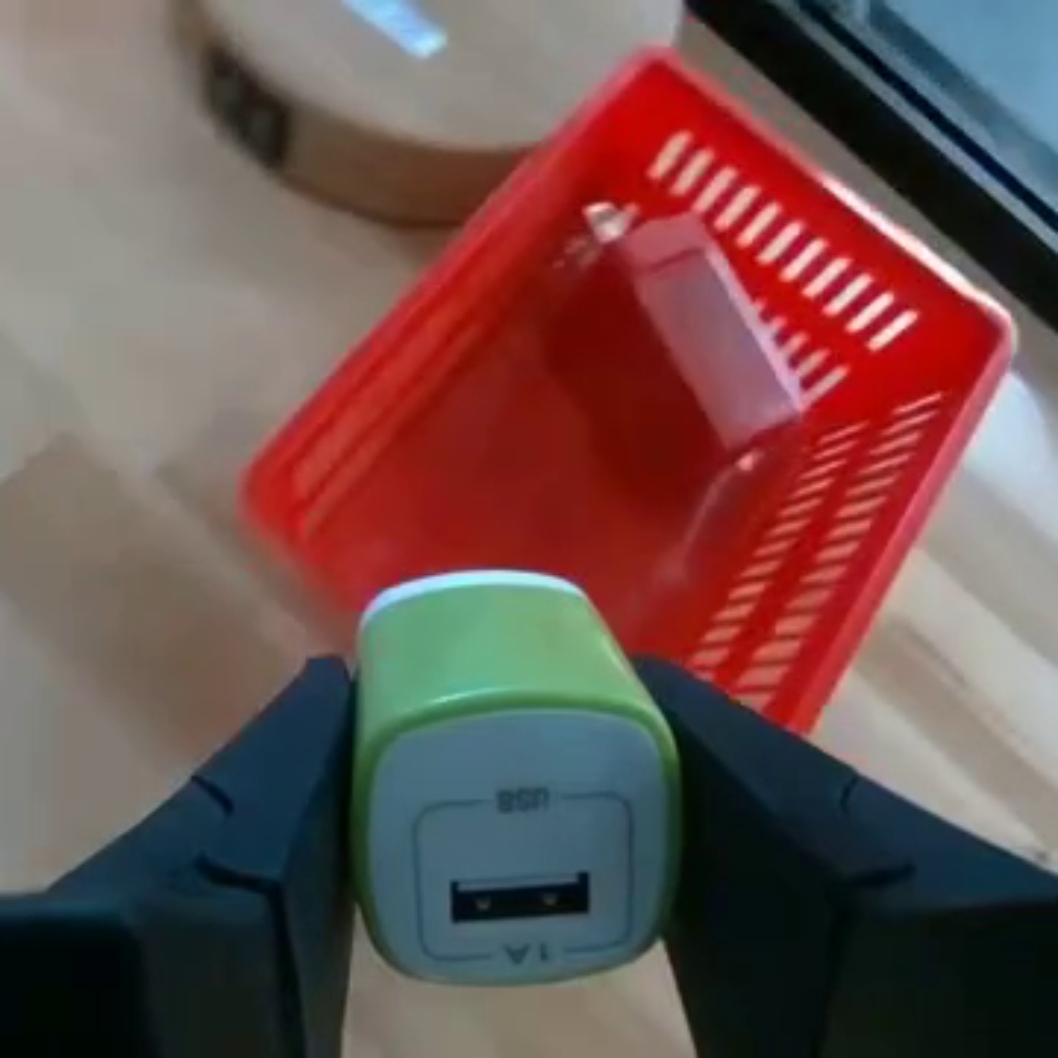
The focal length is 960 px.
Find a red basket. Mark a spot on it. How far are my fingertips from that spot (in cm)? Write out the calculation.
Where the fingertips would meet: pixel (511, 693), depth ≈ 10.9 cm
Red basket: pixel (383, 498), depth ≈ 23.5 cm
Forward = object depth - fingertip depth = 23.5 - 10.9 = 12.6 cm
Right of the fingertips ≈ -1.9 cm
Down from the fingertips ≈ -2.7 cm
Total distance = √(forward² + right² + down²) = √(12.6² + (-1.9)² + (-2.7)²) = 13.0 cm
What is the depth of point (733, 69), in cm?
30.3
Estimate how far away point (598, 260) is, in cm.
22.5
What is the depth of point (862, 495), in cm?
22.1
